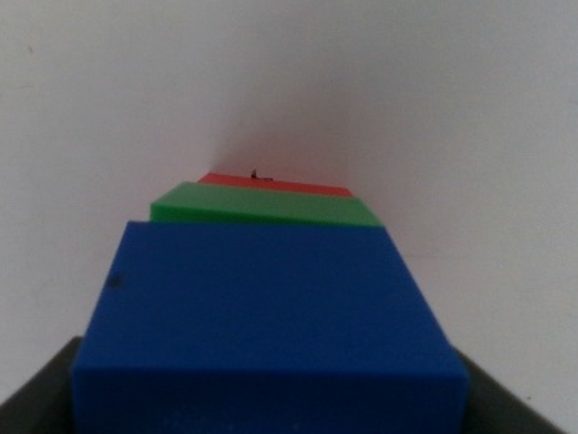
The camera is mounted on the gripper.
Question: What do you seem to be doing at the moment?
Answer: I seem to be handling or stacking coloured blocks.

Question: Next, the distance between the blue cube @ (262, 312) and the spot at pixel (356, 253). I need it in cm.
Answer: Somewhere around 3.5 cm.

Question: Please identify which of the spot at pixel (356, 253) and the spot at pixel (167, 388) is nearest the camera.
Answer: The closer one is the spot at pixel (167, 388).

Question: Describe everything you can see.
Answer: A blue block fills the lower middle of the view, very close to the camera. Just beyond it are the edges of a green block and a red one, with a small dark mark by the red edge. Behind them is a plain, pale surface, with dark, blurry shapes in the bottom corners.

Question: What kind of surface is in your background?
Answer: A plain, whitish surface

Question: Compute the depth of the spot at pixel (105, 83) in camera coordinates. I need it in cm.
Answer: Close to 23.8 cm.

Question: Please tell me the depth of the blue cube @ (262, 312) as seen from the camera. I need it in cm.
Answer: Depth: 11.8 cm.

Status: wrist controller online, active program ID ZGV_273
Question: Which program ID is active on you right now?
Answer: The active program ID is ZGV_273.

